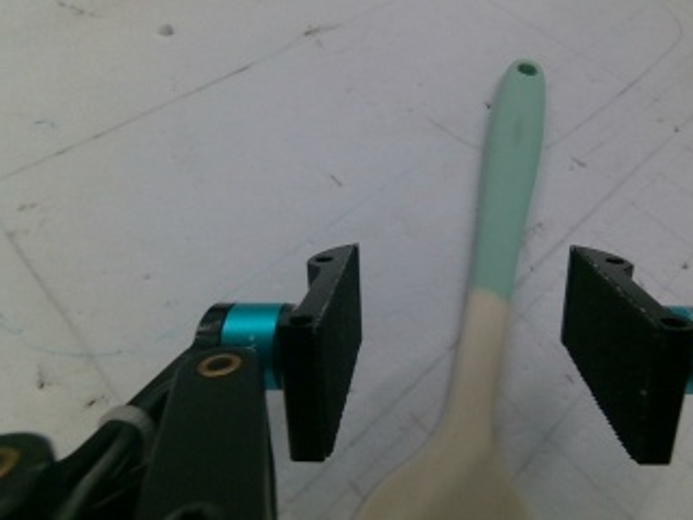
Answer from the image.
Q: The mint-green handle seen at (518, 109) or the spoon seen at (451, 482), which one's closer?
A) the mint-green handle
B) the spoon
A: B)
Q: Can I get the width of the mint-green handle seen at (518, 109)?
A) 0.028 m
B) 0.046 m
C) 0.018 m
A: C)
Q: What distance is there between the mint-green handle seen at (518, 109) and the spoon seen at (451, 482)?
A) 0.226 m
B) 0.126 m
A: B)
